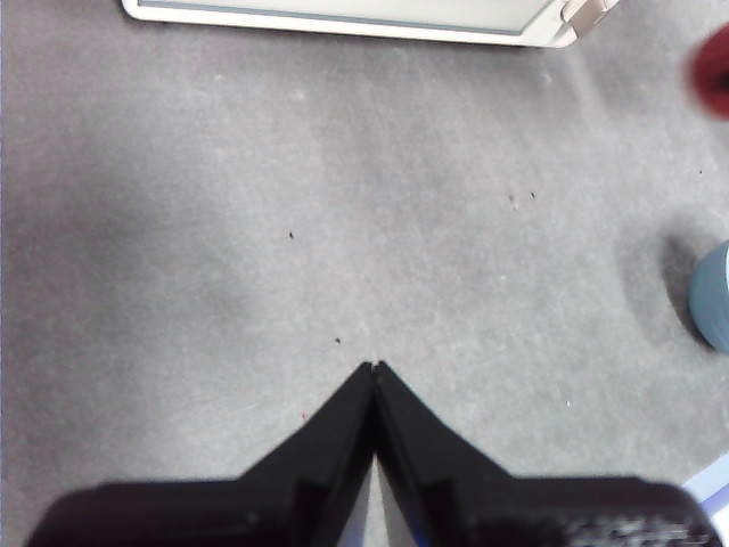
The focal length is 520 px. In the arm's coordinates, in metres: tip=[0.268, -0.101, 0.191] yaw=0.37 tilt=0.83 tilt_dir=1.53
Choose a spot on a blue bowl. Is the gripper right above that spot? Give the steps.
Blue bowl: at (710, 284)
Going straight down, the gripper lands at: (241, 448)
Error right in the picture ≈ 0.374 m
Error up in the picture ≈ 0.137 m
Picture right, in the arm's axes = (cos(yaw), sin(yaw)) = (cos(0.37), sin(0.37)) = (0.932, 0.362)
Picture up, in the arm's axes = (-sin(yaw), cos(yaw)) = (-0.362, 0.932)
Move = error right · picture right + error up · picture up = 0.374 · (0.932, 0.362) + 0.137 · (-0.362, 0.932) = (0.299, 0.263) m
Goal = tip + move = (0.268, -0.101) + (0.299, 0.263) = (0.567, 0.162) m
Distance to move = √(0.299² + 0.263²) = 0.398 m
Lined up (within 0.02 m)? 0.398 ≥ 0.02, so no
